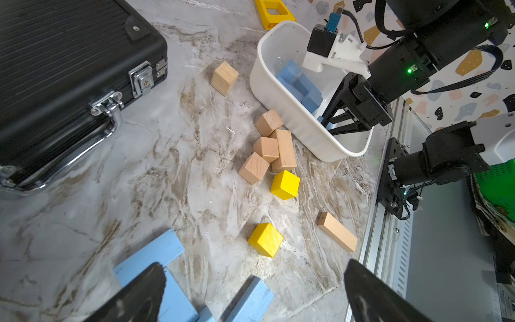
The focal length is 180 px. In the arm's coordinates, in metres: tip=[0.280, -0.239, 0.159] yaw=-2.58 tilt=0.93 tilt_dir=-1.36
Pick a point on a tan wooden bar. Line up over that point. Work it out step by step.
Tan wooden bar: pixel (337, 231)
Going straight down, the gripper lands at: (204, 256)
Gap right in the picture ≈ 0.212 m
Gap up in the picture ≈ 0.029 m
Picture right, in the arm's axes = (cos(yaw), sin(yaw)) = (cos(-2.58), sin(-2.58)) = (-0.846, -0.533)
Picture up, in the arm's axes = (-sin(yaw), cos(yaw)) = (0.533, -0.846)
Move = gap right × picture right + gap up × picture up = 0.212 × (-0.846, -0.533) + 0.029 × (0.533, -0.846) = (-0.164, -0.138) m
New position = tip + move = (0.280, -0.239) + (-0.164, -0.138) = (0.116, -0.377) m
Distance to move = √((-0.164)² + (-0.138)²) = 0.214 m
Already lined up (within 0.02 m)? 0.214 ≥ 0.02, so no
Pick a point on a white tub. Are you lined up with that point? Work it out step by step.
White tub: pixel (264, 88)
Going straight down, the gripper lands at: (204, 256)
Gap right in the picture ≈ 0.066 m
Gap up in the picture ≈ 0.230 m
Picture right, in the arm's axes = (cos(yaw), sin(yaw)) = (cos(-2.58), sin(-2.58)) = (-0.846, -0.533)
Picture up, in the arm's axes = (-sin(yaw), cos(yaw)) = (0.533, -0.846)
Move = gap right × picture right + gap up × picture up = 0.066 × (-0.846, -0.533) + 0.230 × (0.533, -0.846) = (0.067, -0.230) m
New position = tip + move = (0.280, -0.239) + (0.067, -0.230) = (0.347, -0.469) m
Distance to move = √(0.067² + (-0.230)²) = 0.240 m
Lined up (within 0.02 m)? 0.240 ≥ 0.02, so no
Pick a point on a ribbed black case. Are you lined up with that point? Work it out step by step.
Ribbed black case: pixel (56, 70)
Going straight down, the gripper lands at: (204, 256)
Gap right in the picture ≈ -0.153 m
Gap up in the picture ≈ 0.144 m
Picture right, in the arm's axes = (cos(yaw), sin(yaw)) = (cos(-2.58), sin(-2.58)) = (-0.846, -0.533)
Picture up, in the arm's axes = (-sin(yaw), cos(yaw)) = (0.533, -0.846)
Move = gap right × picture right + gap up × picture up = -0.153 × (-0.846, -0.533) + 0.144 × (0.533, -0.846) = (0.206, -0.040) m
New position = tip + move = (0.280, -0.239) + (0.206, -0.040) = (0.486, -0.279) m
Distance to move = √(0.206² + (-0.040)²) = 0.210 m
Lined up (within 0.02 m)? 0.210 ≥ 0.02, so no
